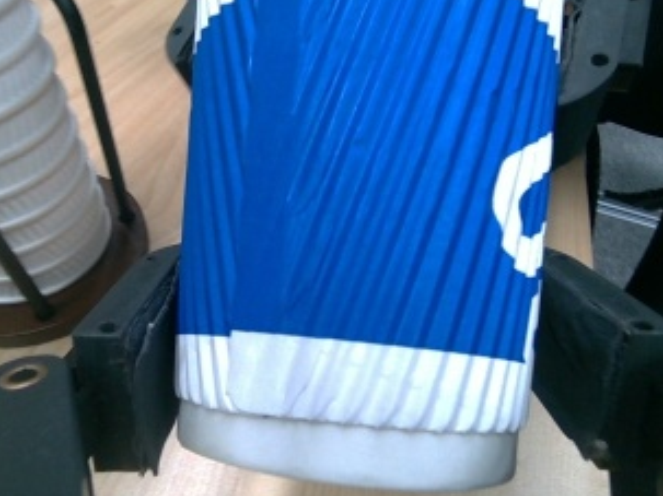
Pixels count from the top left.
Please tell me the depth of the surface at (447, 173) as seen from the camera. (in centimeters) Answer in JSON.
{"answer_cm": 6.1}
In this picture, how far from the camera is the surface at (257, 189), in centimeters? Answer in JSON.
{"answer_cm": 6.2}
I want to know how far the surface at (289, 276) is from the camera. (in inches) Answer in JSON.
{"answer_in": 2.4}
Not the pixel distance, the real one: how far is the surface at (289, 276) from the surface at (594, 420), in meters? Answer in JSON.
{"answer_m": 0.052}
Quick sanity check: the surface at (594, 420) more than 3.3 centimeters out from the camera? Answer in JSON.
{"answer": true}
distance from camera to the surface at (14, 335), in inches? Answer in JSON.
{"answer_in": 7.7}
